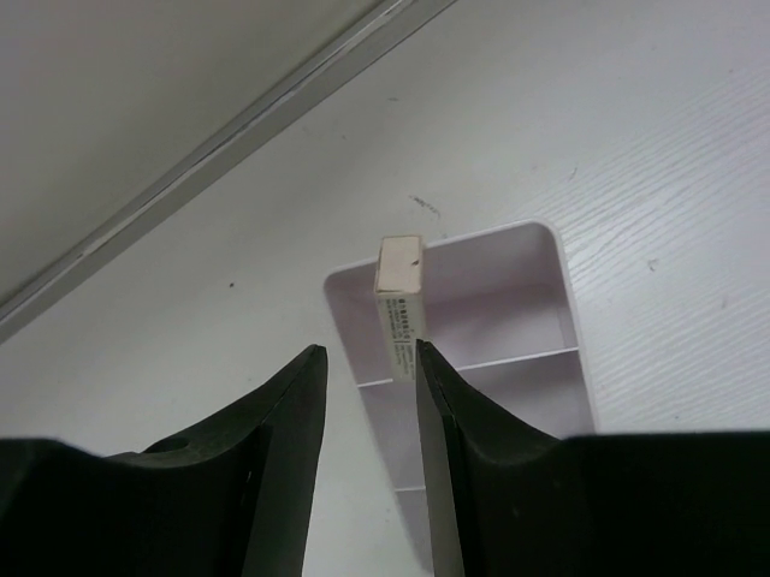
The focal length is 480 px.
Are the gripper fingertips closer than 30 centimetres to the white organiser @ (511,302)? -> Yep
